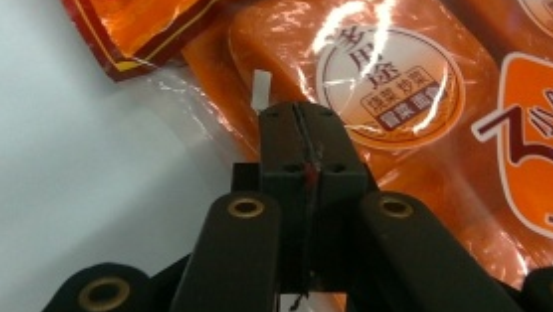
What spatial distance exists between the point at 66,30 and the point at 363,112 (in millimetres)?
89

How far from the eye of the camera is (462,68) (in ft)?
0.37

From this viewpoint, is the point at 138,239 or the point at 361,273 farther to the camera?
the point at 138,239

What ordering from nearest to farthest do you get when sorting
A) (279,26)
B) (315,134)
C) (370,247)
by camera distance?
(370,247) → (315,134) → (279,26)

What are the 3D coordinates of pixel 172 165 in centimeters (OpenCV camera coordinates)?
(-2.5, 0.2, 10.1)

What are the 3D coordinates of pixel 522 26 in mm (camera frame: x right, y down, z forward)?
(68, -36, 120)

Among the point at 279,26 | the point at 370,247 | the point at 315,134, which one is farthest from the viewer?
the point at 279,26

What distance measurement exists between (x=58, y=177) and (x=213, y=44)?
53 millimetres

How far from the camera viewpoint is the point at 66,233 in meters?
0.10

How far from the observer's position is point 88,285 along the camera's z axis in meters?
0.06

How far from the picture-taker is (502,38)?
0.386ft

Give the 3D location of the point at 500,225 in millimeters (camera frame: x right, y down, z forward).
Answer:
(48, 15, 96)

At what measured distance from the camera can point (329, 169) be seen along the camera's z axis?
0.08 m

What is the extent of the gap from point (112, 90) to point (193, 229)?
0.04 meters

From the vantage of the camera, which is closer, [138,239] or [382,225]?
[382,225]

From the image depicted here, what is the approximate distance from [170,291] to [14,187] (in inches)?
2.60

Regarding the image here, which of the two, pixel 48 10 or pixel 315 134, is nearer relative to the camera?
pixel 315 134

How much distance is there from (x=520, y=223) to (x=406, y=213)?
0.126 ft

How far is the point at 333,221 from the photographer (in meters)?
0.08

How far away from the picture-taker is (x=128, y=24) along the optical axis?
0.10 meters

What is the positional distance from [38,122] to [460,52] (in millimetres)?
113

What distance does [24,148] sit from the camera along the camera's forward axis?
0.11 meters

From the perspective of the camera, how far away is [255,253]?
6.2cm
